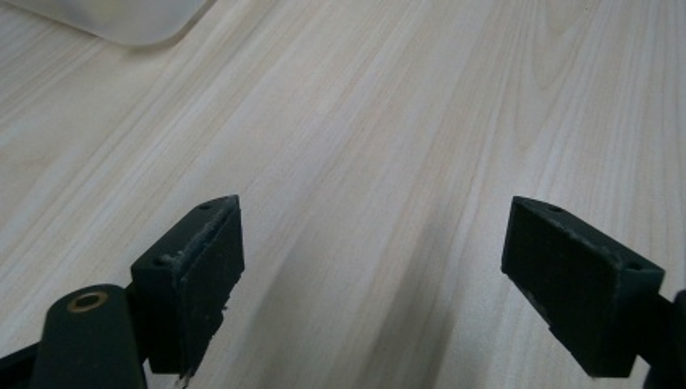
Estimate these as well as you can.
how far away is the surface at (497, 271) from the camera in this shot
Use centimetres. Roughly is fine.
That's 13 centimetres.
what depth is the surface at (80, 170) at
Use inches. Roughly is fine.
That's 5 inches.
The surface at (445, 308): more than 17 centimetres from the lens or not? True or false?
False
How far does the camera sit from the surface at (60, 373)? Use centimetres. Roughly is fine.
That's 4 centimetres.
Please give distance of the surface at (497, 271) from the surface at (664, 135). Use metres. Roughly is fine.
It's about 0.11 metres.
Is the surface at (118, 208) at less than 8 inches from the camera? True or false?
True
